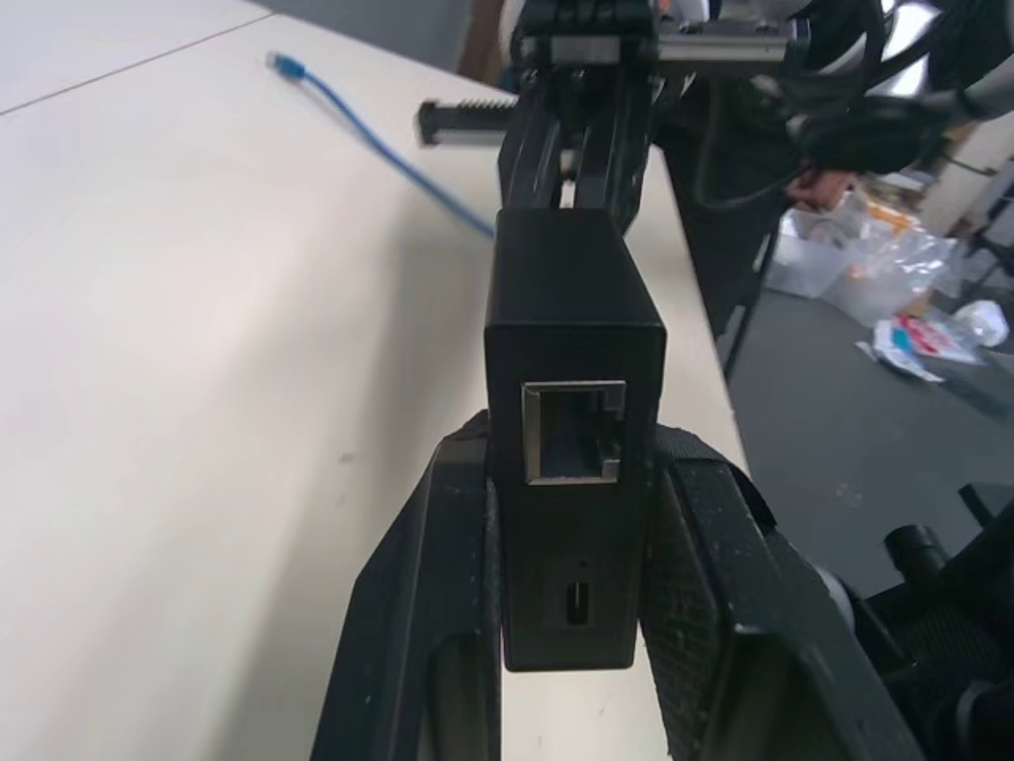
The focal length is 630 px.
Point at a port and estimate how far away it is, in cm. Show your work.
Position in the image: (572, 419)
Edge pixels: (574, 382), (574, 482)
Apparent span = 482 − 382 = 100 px
True span ≈ 1.2 cm
Depth = focal length × true span ÷ apparent span = 630 × 1.2 ÷ 100 = 7.6 cm
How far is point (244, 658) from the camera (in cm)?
15.4
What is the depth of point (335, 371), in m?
0.24
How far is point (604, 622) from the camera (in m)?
0.08
